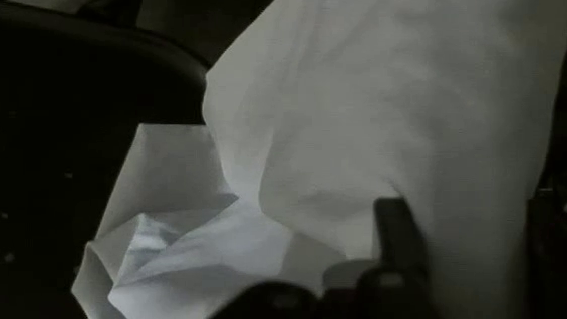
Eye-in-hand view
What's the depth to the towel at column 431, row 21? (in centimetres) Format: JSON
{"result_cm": 18.2}
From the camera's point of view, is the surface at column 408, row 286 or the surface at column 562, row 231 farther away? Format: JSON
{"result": "surface at column 562, row 231"}
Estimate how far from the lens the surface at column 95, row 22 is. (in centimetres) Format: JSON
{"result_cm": 59.0}
